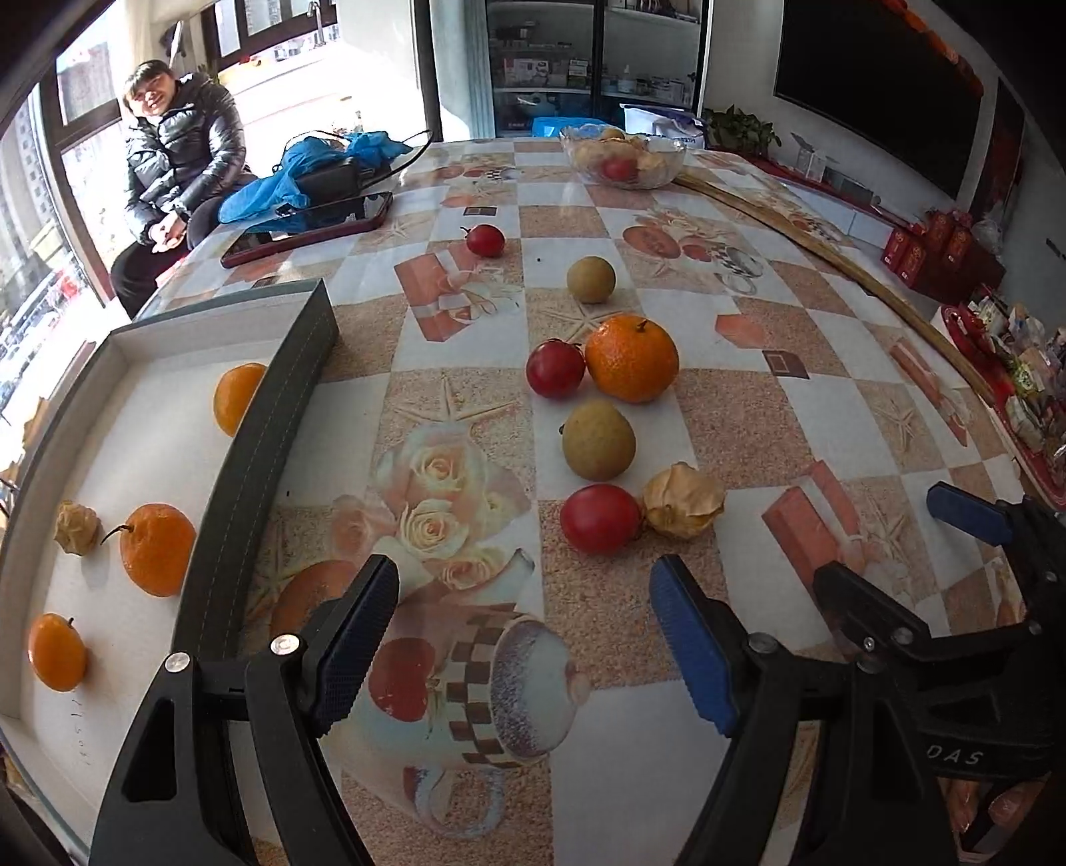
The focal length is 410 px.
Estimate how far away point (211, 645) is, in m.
0.09
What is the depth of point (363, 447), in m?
0.16
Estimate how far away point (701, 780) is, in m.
0.09
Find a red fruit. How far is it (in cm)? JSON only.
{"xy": [601, 515], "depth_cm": 11.9}
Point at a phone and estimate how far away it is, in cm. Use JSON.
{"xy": [357, 214], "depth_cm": 28.4}
